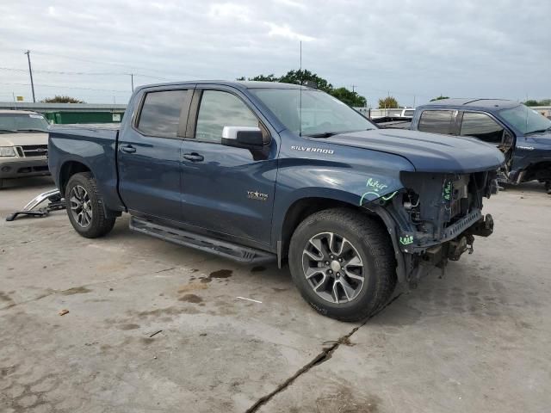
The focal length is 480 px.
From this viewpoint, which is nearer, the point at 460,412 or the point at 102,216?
the point at 460,412

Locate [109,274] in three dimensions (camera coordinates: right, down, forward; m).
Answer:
(-1.65, 0.67, 4.77)

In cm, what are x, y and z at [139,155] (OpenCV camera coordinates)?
(-140, -53, 496)

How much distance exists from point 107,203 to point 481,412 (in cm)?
439

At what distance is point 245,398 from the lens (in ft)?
9.04

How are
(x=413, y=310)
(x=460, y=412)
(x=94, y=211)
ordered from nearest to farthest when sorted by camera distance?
1. (x=460, y=412)
2. (x=413, y=310)
3. (x=94, y=211)

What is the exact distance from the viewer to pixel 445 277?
4.68 metres

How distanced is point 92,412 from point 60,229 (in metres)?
4.42

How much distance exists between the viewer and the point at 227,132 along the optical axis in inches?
146

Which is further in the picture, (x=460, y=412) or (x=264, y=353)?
(x=264, y=353)

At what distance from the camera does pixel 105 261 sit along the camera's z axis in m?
5.14

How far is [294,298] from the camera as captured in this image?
4191 millimetres

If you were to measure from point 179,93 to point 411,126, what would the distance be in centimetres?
621

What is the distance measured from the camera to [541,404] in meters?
2.71

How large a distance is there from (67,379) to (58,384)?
64 millimetres

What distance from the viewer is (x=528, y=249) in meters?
5.55

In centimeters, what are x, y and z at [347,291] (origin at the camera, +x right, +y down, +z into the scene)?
(54, 64, 362)

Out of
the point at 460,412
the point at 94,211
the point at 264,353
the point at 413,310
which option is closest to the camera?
the point at 460,412

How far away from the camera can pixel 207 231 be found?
4602 millimetres

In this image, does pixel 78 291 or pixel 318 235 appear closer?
pixel 318 235

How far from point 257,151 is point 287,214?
0.57m

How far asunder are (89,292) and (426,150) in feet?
10.2

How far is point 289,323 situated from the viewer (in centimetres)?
371
